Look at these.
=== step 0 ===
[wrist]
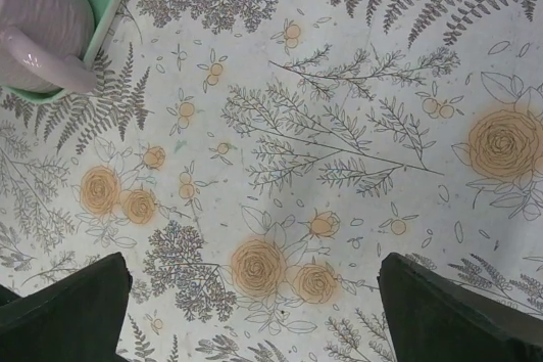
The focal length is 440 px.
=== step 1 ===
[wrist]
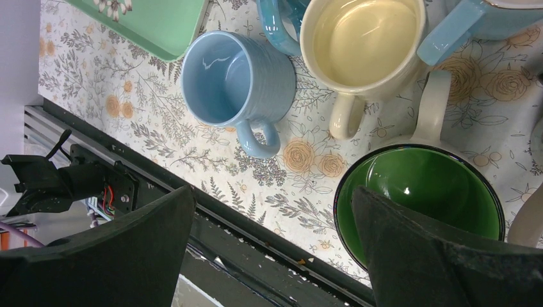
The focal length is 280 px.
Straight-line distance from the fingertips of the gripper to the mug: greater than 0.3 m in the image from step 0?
no
